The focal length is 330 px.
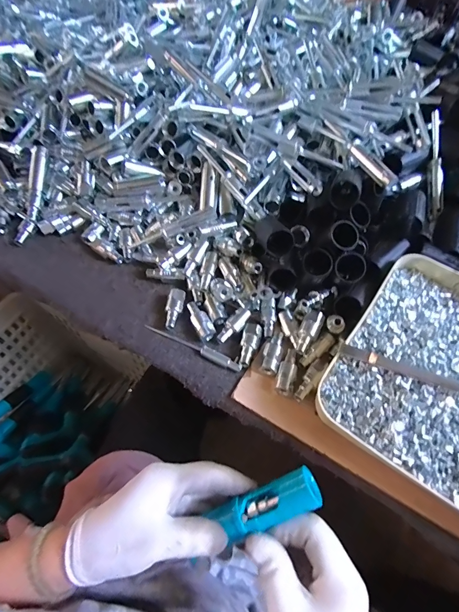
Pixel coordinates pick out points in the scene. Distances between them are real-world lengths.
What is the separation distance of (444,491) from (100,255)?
18.57 inches

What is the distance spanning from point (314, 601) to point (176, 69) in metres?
0.651

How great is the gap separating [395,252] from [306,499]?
0.289 metres

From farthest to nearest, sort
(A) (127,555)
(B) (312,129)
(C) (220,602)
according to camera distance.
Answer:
(B) (312,129) > (C) (220,602) > (A) (127,555)

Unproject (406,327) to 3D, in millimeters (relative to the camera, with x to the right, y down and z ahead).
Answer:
(190, 23, 358)

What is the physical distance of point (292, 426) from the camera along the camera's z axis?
1.145ft

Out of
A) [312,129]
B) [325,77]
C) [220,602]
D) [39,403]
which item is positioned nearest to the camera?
[220,602]

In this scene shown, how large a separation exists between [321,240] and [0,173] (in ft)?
1.578

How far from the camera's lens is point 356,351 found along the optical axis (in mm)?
327

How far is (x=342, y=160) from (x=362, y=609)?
44.5 cm

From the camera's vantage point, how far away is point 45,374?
928mm

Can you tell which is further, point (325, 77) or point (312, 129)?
point (325, 77)

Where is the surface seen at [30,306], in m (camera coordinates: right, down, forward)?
(-0.475, 0.001, 0.796)

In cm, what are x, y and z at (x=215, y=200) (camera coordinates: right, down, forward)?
(-1.9, -14.2, 45.1)

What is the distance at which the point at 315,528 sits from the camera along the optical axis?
0.259 m

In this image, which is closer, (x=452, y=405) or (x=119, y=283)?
(x=452, y=405)

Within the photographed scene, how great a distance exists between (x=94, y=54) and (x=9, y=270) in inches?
14.77

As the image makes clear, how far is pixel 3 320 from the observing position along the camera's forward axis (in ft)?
2.482

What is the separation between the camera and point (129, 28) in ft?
1.871

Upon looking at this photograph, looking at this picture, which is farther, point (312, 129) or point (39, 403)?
point (39, 403)

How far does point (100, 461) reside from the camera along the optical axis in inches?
18.93

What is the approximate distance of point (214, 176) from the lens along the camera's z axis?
45.3 cm

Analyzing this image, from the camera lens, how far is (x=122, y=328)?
16.28 inches
